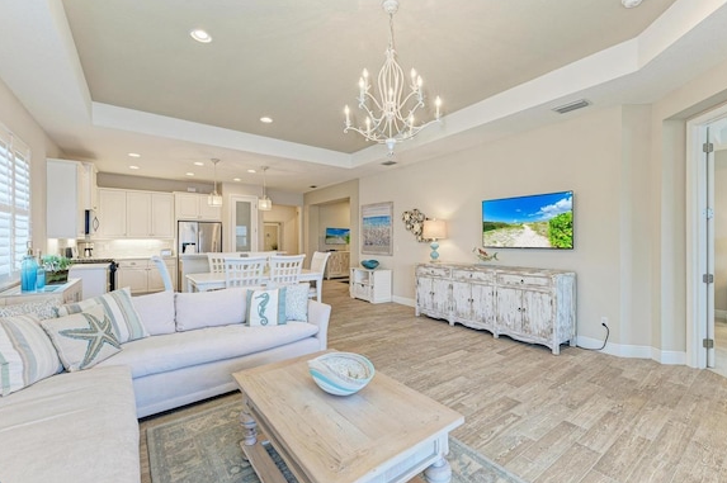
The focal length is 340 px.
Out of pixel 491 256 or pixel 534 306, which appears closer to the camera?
pixel 534 306

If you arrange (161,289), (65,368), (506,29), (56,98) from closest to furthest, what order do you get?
(65,368) → (506,29) → (56,98) → (161,289)

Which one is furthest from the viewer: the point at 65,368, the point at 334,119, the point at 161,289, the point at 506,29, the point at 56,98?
the point at 161,289

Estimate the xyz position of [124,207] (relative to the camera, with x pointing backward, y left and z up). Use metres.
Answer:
(-6.97, 4.75, 0.69)

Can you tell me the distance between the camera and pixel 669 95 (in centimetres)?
309

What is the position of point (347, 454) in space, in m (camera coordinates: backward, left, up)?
(-1.31, 0.06, -0.82)

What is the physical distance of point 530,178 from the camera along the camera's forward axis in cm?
424

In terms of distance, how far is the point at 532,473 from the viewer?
1781mm

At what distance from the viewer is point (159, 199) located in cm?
733

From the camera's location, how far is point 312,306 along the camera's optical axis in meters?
3.36

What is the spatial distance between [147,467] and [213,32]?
3.00m

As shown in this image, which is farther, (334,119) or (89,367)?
(334,119)

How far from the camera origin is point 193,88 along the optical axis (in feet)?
12.1

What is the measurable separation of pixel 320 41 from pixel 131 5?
51.7 inches

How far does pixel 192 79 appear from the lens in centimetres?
349

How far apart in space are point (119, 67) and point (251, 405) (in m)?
3.31

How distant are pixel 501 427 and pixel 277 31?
3331mm

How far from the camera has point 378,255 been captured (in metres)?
6.95

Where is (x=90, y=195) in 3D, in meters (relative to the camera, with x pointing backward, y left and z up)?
(-5.29, 4.11, 0.69)

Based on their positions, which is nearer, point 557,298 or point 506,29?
point 506,29

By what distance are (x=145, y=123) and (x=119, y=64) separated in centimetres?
134

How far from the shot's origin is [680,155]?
10.4ft

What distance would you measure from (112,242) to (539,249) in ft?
26.3
